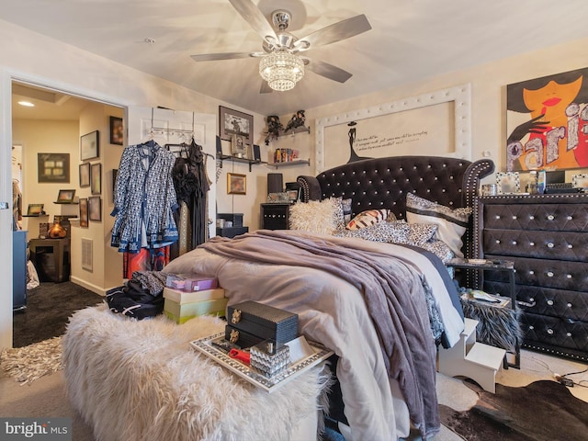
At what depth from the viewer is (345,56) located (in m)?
2.88

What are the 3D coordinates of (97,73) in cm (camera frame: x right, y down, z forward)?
(-195, -146, 291)

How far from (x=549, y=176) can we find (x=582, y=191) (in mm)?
453

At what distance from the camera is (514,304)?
82.7 inches

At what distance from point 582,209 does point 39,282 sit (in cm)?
661

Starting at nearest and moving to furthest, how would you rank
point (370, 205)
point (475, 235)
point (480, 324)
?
point (480, 324) < point (475, 235) < point (370, 205)

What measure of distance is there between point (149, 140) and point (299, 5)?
81.4 inches

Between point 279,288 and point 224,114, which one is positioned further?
point 224,114

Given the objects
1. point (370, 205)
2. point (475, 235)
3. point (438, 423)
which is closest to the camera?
point (438, 423)

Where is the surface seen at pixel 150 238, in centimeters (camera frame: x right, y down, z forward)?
(-147, 18, 299)

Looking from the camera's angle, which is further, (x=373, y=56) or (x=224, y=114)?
(x=224, y=114)

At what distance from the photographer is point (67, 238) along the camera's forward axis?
15.6 ft

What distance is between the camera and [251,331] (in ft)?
3.82

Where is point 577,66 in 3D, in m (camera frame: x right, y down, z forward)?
(2.49, -1.35, 2.57)

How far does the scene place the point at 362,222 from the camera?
10.2ft

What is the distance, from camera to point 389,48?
2.72 meters

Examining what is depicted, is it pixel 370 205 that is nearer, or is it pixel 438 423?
pixel 438 423

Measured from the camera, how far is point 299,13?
7.25 ft

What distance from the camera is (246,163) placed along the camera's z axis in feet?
14.6

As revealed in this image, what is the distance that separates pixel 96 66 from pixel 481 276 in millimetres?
4138

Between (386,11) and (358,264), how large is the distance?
1.95m

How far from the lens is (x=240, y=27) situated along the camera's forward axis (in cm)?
239

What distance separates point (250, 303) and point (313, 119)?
352 cm
